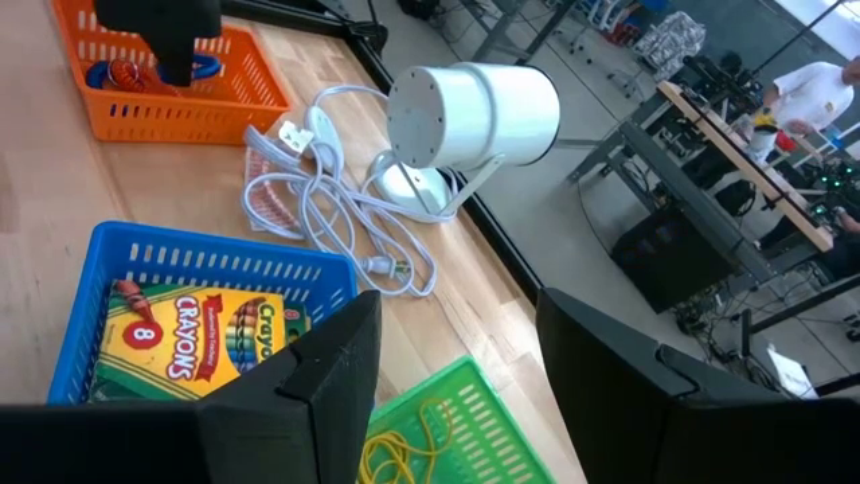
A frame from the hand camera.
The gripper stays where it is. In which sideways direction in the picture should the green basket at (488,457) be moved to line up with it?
left
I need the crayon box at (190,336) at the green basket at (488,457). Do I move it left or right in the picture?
right
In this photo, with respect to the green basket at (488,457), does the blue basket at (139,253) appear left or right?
left
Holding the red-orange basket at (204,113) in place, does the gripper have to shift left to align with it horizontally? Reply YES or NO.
YES
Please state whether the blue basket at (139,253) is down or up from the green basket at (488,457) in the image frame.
up
